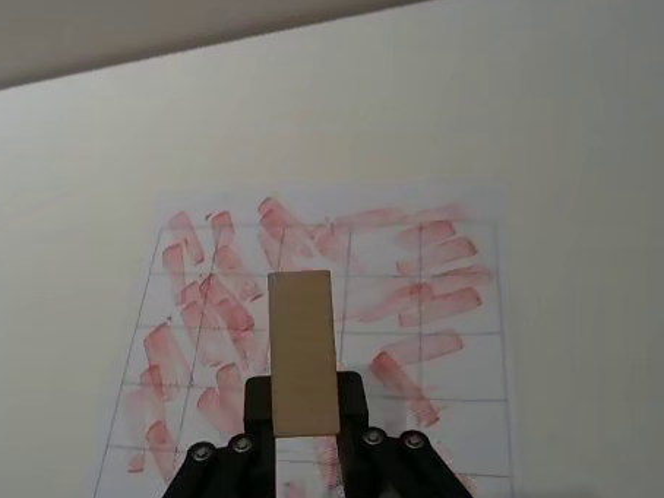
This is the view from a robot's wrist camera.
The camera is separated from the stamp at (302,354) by 6.3 inches.
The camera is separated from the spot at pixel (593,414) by 10.3 inches.
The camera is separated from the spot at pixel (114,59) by 17.5 inches.
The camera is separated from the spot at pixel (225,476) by 5.5 inches.
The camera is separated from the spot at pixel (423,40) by 15.6 inches.
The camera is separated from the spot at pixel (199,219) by 13.7 inches.
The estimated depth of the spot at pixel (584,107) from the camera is 13.6 inches.
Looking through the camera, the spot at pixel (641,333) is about 10.9 inches away.
